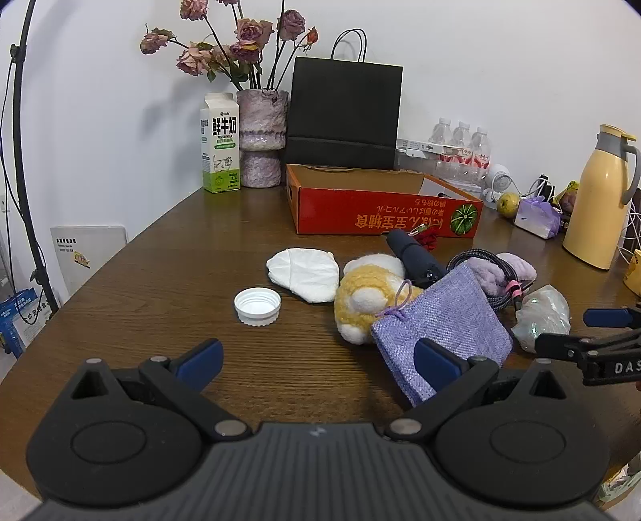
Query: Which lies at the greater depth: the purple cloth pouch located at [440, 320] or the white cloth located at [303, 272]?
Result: The white cloth
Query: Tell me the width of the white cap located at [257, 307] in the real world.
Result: 40 millimetres
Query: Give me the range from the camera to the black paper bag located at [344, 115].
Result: 621 millimetres
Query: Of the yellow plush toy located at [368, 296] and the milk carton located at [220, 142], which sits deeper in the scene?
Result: The milk carton
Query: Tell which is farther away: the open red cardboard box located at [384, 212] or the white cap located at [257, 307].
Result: The open red cardboard box
